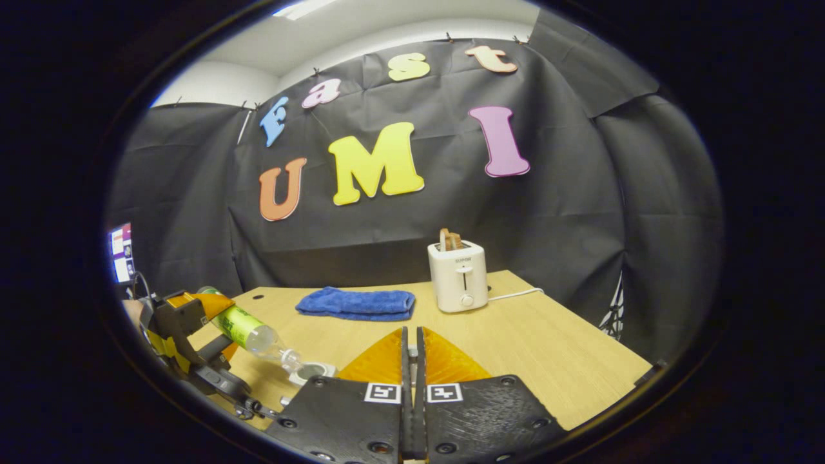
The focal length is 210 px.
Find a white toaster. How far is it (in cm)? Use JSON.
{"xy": [456, 265], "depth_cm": 43.3}
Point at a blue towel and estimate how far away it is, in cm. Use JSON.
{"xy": [330, 301], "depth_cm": 51.4}
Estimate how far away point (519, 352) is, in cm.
25.2
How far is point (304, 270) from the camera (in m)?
0.75
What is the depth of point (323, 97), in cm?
76.3
